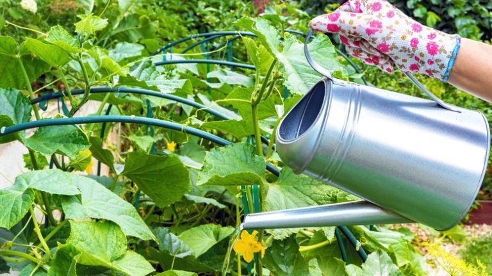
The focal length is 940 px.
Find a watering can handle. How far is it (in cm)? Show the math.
Pixel: (408, 75)
Edges: (304, 53), (459, 111)
Span in the image = √((459 - 304)² + (111 - 53)²) = 165 px
Physical span ≈ 18.3 cm
Distance from the camera = focal length × physical span / span in the image = 940 × 18.3 / 165 = 104.3 cm
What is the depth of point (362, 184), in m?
1.030
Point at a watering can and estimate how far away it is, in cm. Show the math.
Pixel: (381, 156)
Edges: (277, 150), (487, 160)
Span in the image = √((487 - 277)² + (160 - 150)²) = 210 px
Physical span ≈ 22.9 cm
Distance from the camera = focal length × physical span / span in the image = 940 × 22.9 / 210 = 102.5 cm
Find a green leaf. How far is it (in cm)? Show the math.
Pixel: (296, 54)
Edges: (238, 21), (346, 77)
Span in the image = √((346 - 238)² + (77 - 21)²) = 122 px
Physical span ≈ 17.0 cm
Distance from the camera = focal length × physical span / span in the image = 940 × 17.0 / 122 = 131.0 cm
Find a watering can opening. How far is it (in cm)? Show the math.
Pixel: (303, 127)
Edges: (288, 165), (324, 78)
Span in the image = √((324 - 288)² + (165 - 78)²) = 94 px
Physical span ≈ 10.7 cm
Distance from the camera = focal length × physical span / span in the image = 940 × 10.7 / 94 = 107.0 cm
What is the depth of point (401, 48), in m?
1.059
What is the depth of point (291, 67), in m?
1.287
